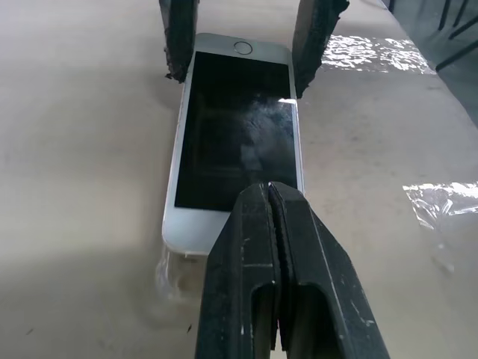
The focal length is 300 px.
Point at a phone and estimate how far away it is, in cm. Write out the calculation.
Pixel: (237, 141)
Edges: (175, 140), (301, 159)
Span in the image = sqrt((301 - 175)^2 + (159 - 140)^2) = 127 px
Real span: about 5.5 cm
Depth = focal length * real span / span in the image = 300 * 5.5 / 127 = 13.0 cm
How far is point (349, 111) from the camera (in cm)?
17.3
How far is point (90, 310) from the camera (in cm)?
9.8
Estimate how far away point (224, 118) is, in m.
0.13
